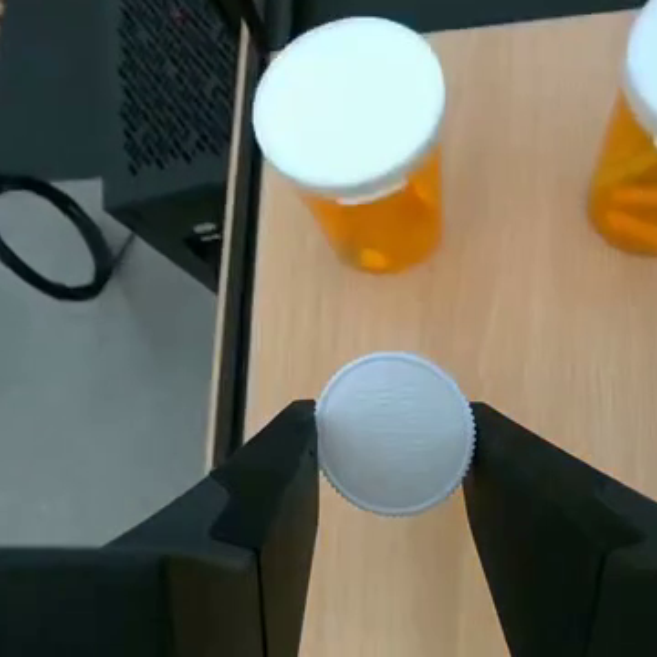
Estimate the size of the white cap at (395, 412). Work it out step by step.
True size ≈ 2.5 cm
Edges: (395, 353), (395, 513)
Apparent size = 513 - 353 = 160 px
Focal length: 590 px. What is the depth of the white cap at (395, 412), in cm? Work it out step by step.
Distance from the camera = focal length * true size / apparent size = 590 * 2.5 / 160 = 9.2 cm
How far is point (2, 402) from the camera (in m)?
1.234
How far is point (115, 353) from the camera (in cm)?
120.8
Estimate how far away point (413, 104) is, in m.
0.130
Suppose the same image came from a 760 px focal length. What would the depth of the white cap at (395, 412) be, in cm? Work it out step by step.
Distance from the camera = focal length * true size / apparent size = 760 * 2.5 / 160 = 11.9 cm
